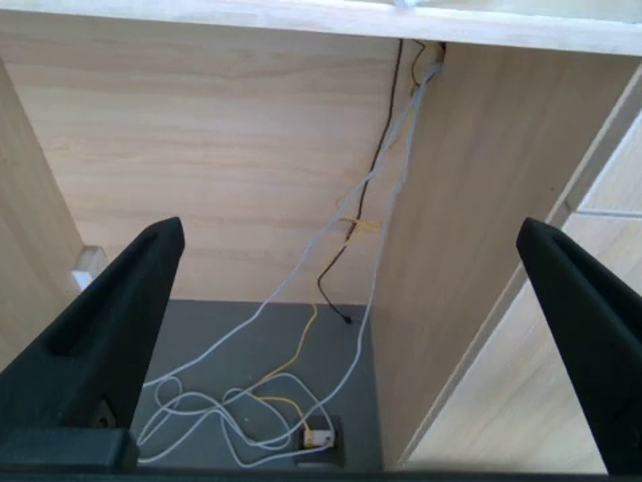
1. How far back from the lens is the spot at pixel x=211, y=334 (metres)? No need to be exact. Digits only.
1.16
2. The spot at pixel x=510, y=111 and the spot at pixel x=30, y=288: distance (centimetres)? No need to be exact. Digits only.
90
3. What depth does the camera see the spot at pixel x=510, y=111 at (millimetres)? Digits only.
487
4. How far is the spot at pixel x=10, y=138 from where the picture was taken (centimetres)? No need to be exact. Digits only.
79
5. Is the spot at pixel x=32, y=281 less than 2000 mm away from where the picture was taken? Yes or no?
yes
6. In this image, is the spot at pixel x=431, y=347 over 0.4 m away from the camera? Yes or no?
yes
